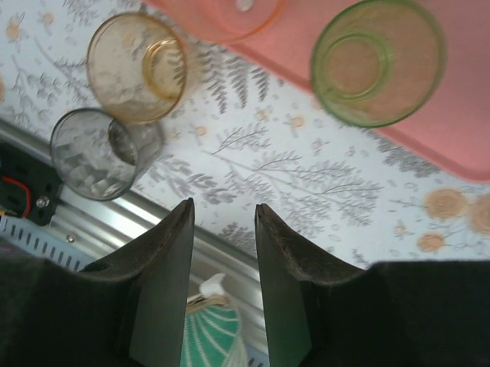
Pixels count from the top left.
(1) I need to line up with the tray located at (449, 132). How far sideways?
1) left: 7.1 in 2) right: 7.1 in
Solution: 2
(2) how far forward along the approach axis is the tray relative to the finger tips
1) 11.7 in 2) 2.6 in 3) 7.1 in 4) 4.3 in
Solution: 4
